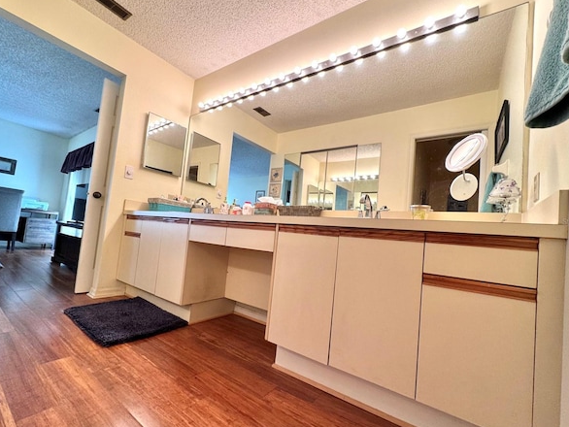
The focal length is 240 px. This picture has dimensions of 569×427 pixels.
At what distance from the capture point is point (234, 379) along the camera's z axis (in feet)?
3.81

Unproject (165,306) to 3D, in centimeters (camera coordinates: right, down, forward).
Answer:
(-100, 79, 200)

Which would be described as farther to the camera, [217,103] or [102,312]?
[217,103]

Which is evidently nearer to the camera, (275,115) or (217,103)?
(275,115)

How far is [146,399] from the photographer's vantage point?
0.98 m

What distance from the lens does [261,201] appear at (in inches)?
76.2

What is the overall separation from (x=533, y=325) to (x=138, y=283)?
2500mm

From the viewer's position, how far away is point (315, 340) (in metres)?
1.13

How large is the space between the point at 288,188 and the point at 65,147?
625cm

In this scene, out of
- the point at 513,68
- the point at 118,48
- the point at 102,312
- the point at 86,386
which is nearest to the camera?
the point at 86,386

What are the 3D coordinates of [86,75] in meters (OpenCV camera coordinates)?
(-2.48, -1.73, 3.11)

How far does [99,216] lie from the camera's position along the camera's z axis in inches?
93.5

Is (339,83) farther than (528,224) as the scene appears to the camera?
Yes

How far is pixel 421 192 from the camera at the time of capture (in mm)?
1418

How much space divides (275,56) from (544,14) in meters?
1.79

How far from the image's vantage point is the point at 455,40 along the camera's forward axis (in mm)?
1441

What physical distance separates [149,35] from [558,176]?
121 inches

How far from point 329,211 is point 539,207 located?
107cm

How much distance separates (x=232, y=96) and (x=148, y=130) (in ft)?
3.07

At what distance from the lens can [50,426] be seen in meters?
0.80

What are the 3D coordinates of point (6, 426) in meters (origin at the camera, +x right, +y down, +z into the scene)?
(-0.93, 0.71, 0.79)

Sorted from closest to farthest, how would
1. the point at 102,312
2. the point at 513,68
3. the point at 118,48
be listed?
the point at 513,68 < the point at 102,312 < the point at 118,48

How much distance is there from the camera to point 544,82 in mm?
553
